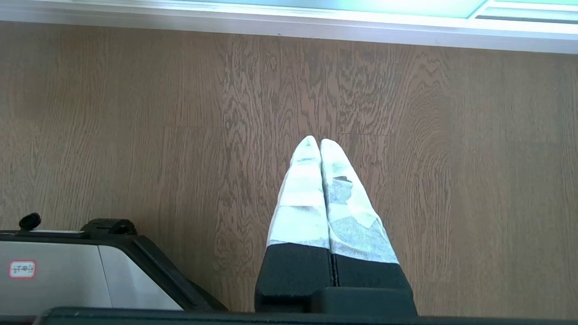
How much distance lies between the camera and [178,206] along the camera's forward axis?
0.637 metres

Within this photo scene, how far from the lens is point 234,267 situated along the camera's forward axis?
2.065ft

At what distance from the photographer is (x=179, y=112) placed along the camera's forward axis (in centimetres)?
65.5

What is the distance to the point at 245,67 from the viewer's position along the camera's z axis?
0.667 metres

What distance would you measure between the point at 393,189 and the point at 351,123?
0.174 meters

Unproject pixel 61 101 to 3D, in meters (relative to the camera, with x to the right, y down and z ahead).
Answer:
(-0.515, -0.139, 0.648)

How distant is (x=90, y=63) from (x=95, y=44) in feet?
0.154

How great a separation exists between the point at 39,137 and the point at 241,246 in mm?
509

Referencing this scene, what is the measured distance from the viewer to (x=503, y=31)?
636 millimetres

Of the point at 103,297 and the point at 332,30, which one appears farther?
the point at 332,30

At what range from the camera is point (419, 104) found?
0.666 metres

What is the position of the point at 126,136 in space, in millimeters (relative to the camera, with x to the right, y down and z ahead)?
(-367, -58, 646)

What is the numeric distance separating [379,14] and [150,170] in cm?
59.6

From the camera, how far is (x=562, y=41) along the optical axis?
662 millimetres

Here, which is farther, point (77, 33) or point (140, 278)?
point (77, 33)

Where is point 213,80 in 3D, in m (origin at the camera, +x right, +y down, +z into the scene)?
(-0.176, -0.189, 0.663)

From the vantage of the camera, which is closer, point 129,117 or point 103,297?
point 103,297

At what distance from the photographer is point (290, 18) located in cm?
62.0

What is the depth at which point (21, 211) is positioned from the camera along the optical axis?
24.62 inches

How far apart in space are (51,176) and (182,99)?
13.05 inches

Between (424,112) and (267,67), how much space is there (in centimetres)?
37.5
